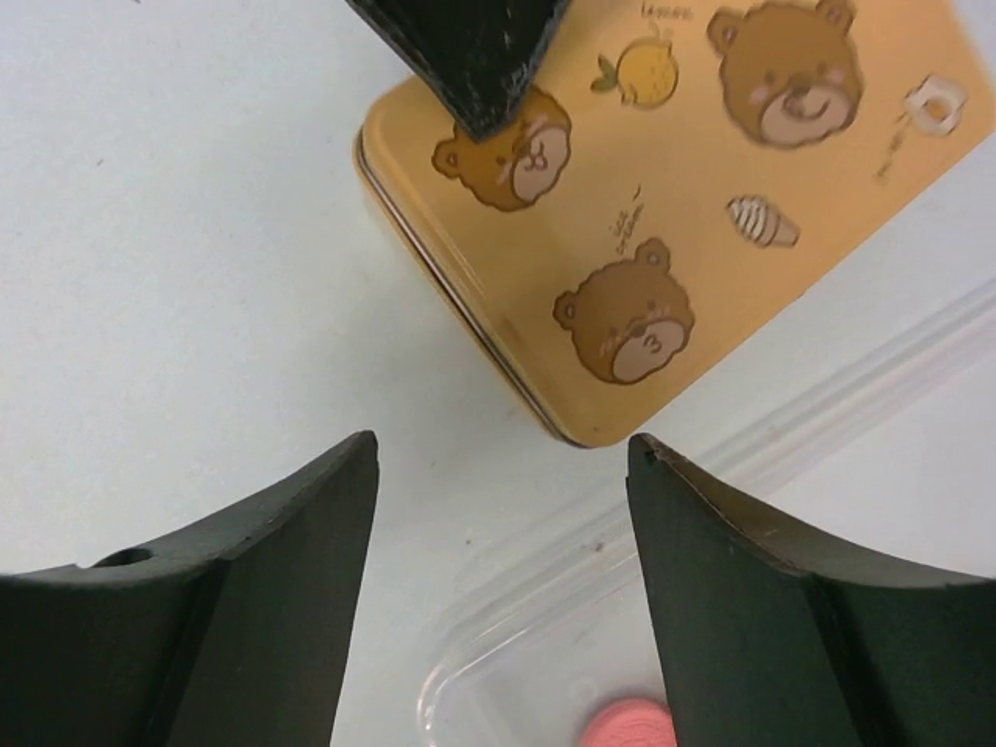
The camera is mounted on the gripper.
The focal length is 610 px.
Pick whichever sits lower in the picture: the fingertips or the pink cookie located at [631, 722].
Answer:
the pink cookie located at [631, 722]
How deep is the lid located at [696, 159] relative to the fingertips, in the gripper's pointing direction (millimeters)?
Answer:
88
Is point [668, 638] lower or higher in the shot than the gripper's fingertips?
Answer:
lower
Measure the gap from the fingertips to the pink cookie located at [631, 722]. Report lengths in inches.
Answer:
6.4
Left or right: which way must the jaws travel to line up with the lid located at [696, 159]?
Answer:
right
